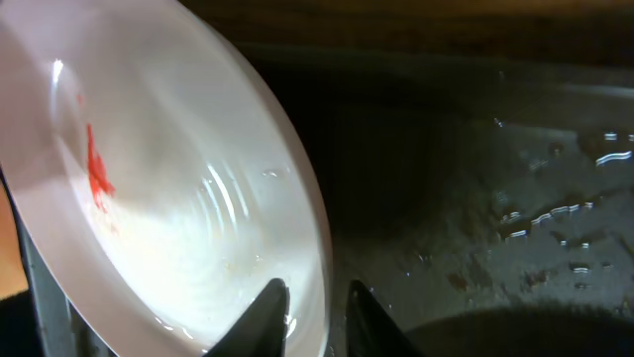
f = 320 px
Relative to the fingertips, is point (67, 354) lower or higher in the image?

lower

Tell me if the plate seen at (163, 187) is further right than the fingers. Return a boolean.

false

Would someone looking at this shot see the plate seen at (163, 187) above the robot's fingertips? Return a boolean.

true

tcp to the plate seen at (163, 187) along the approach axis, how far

0.052 meters

